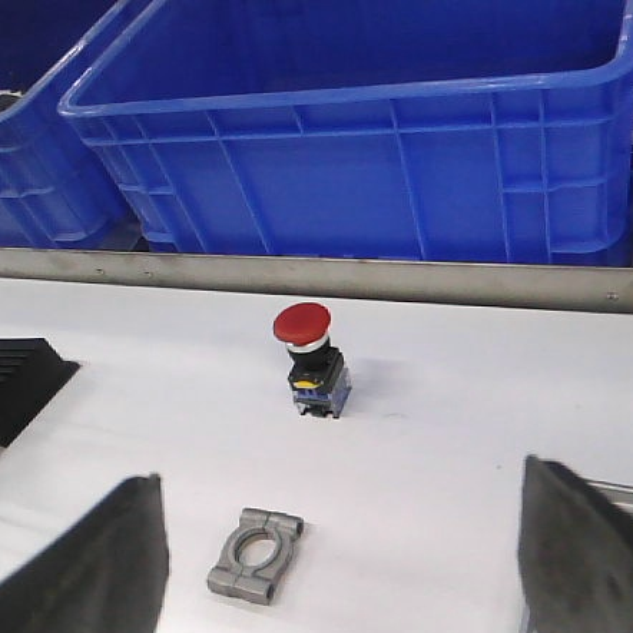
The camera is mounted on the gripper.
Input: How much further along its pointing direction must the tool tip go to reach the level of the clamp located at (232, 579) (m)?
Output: about 0.217 metres
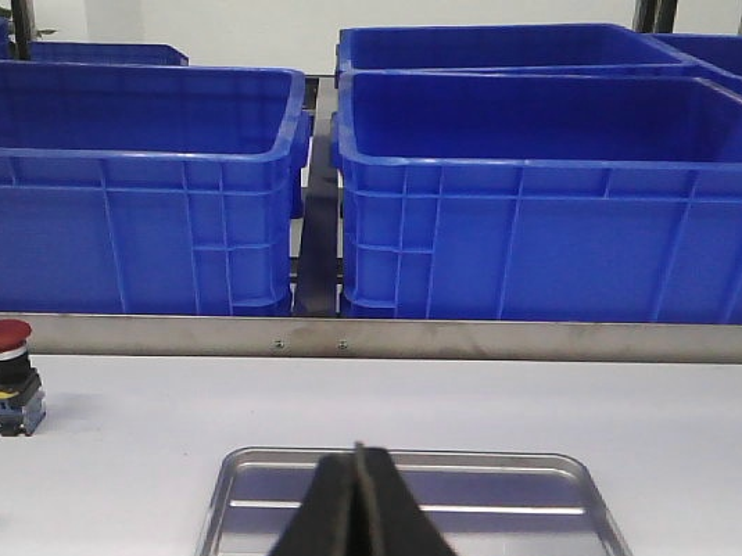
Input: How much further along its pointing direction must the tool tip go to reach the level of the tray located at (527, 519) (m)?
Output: about 0.243 metres
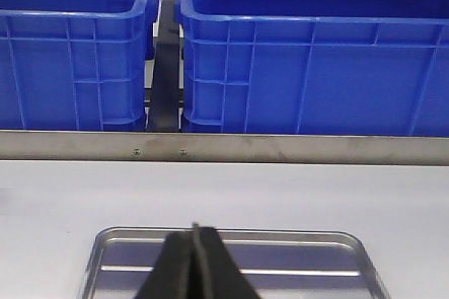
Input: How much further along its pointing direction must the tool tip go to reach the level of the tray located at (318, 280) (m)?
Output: about 0.243 metres
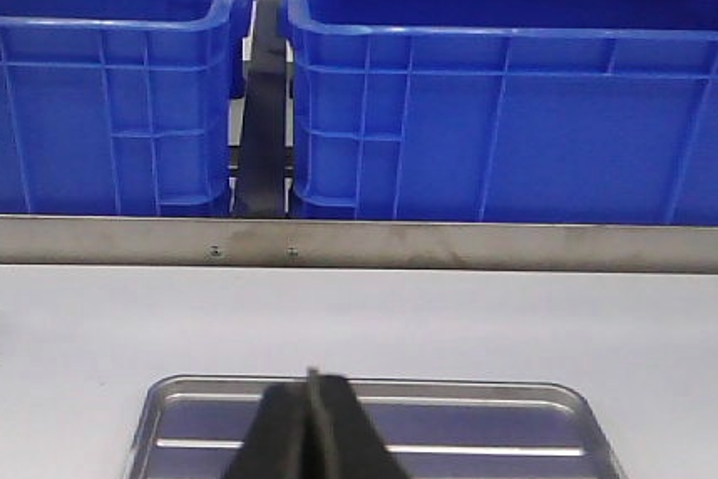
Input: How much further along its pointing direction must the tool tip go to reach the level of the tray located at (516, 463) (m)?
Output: about 0.243 metres
